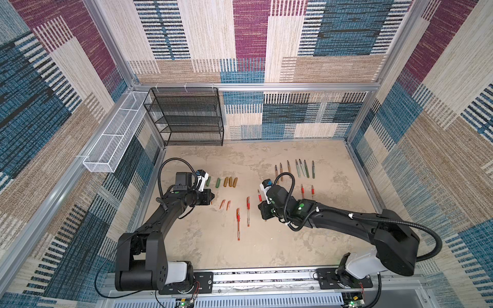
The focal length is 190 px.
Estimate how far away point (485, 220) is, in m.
0.55
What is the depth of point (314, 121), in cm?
117.4
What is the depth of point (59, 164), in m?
0.59
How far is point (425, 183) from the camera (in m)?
0.73
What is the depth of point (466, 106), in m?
0.58
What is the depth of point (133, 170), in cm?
95.9
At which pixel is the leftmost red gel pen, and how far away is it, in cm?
(238, 217), 91.0 cm
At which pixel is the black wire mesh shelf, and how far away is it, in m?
(183, 116), 1.112 m
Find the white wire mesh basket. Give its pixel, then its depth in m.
(106, 154), 0.719 m
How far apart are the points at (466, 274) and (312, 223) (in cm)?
51.0
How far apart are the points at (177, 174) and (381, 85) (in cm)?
101.6
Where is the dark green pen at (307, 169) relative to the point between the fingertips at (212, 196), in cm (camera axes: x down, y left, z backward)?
-11.4, -49.0, -18.5
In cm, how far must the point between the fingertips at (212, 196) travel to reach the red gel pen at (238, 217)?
15.5
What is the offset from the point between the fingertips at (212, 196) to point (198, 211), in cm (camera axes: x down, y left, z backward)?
8.3, 7.6, -4.5
